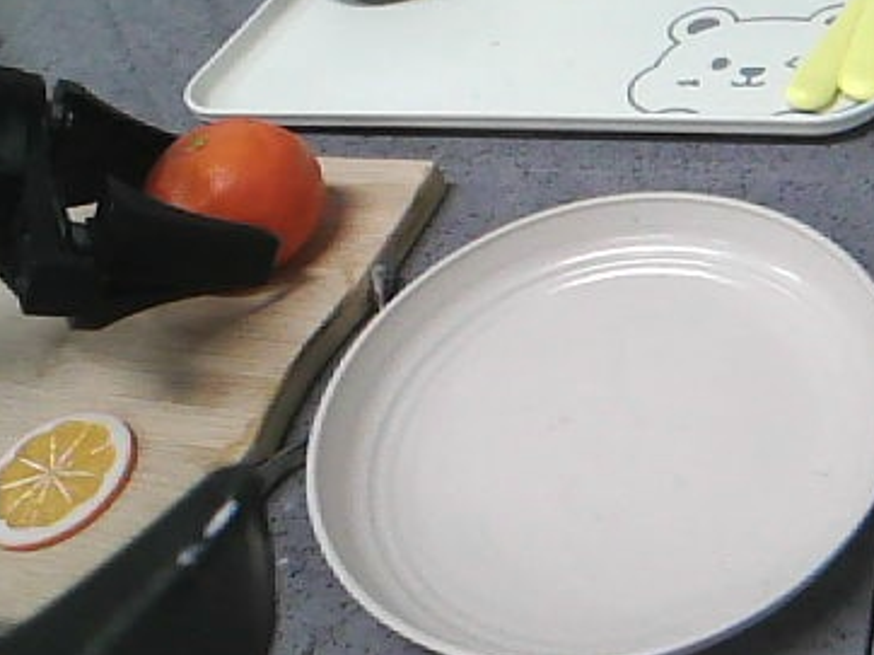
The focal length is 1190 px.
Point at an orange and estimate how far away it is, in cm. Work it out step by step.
Position in the image: (245, 170)
Opposite edges: (176, 138), (320, 217)
Size in pixels = √((320 − 176)² + (217 − 138)²) = 164 px
Real size ≈ 6.6 cm
Distance from the camera = focal length × real size / size in pixels = 1190 × 6.6 / 164 = 47.9 cm
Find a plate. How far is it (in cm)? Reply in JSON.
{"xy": [621, 424], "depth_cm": 40.3}
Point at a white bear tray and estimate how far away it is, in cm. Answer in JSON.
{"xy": [662, 6], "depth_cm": 61.6}
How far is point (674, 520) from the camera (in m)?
0.37
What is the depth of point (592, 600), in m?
0.35
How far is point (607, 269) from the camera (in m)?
0.46
